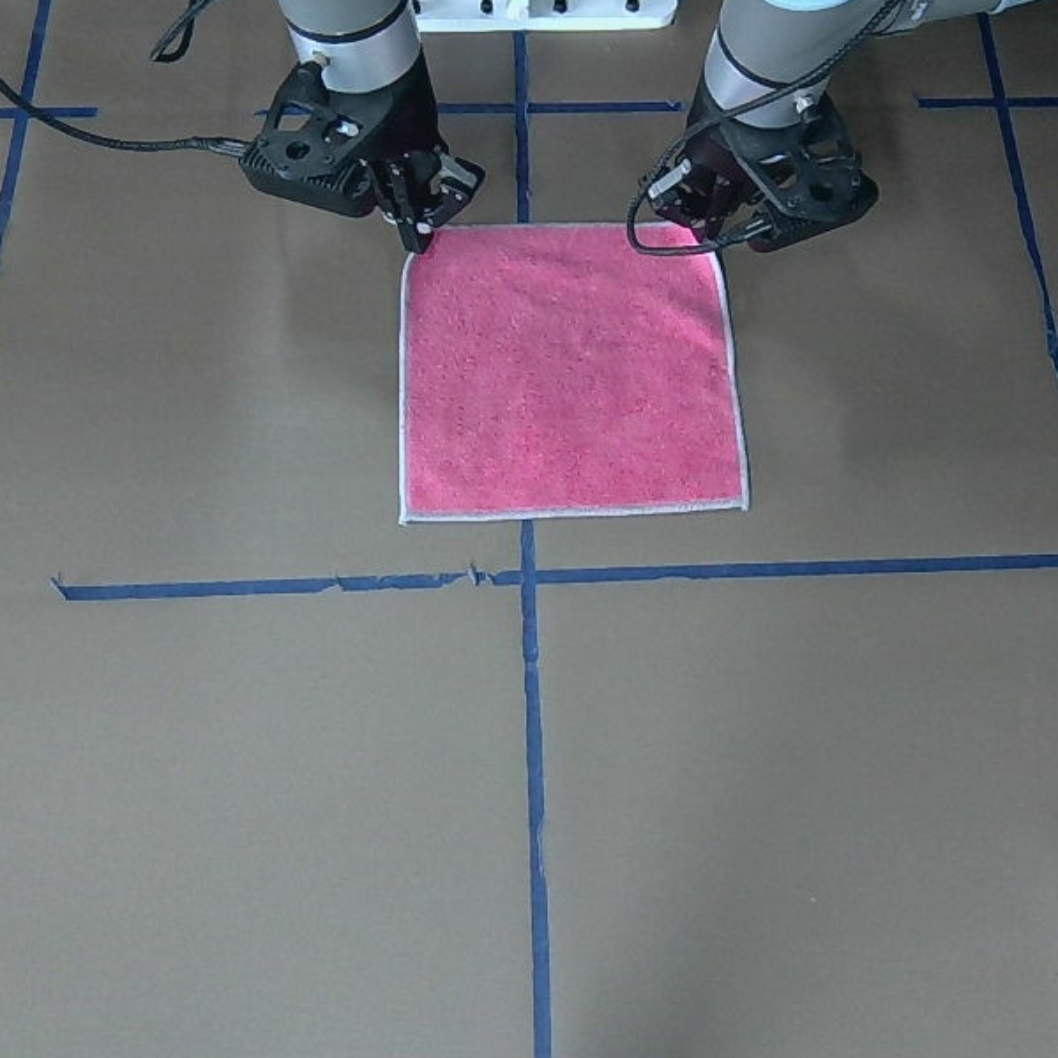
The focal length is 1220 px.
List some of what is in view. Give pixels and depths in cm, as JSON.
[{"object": "pink and grey towel", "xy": [546, 370], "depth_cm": 89.6}]
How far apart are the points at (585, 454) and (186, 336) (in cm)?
30.8
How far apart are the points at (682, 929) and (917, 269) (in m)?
0.517
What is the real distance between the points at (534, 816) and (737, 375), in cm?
34.5
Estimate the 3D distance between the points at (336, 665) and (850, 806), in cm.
34.7
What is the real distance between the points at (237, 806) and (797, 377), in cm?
48.6
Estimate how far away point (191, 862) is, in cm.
75.3
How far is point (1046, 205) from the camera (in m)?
0.977
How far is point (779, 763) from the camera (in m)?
0.788
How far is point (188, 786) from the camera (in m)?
0.772
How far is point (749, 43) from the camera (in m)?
0.688
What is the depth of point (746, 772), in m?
0.786
